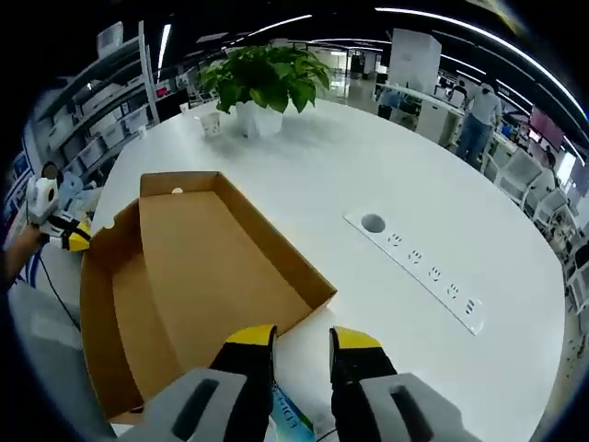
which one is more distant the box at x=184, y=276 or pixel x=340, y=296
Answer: Looks like pixel x=340, y=296.
